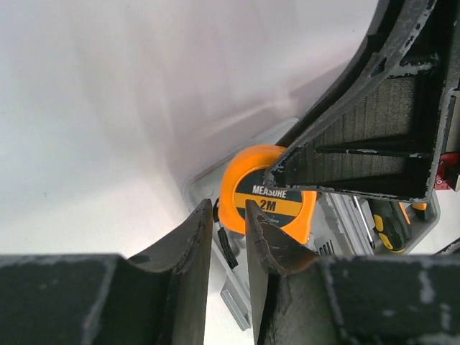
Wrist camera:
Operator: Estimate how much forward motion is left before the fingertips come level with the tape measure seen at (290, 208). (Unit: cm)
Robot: 0.9 centimeters
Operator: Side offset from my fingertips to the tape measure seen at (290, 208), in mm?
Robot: Right 37 millimeters
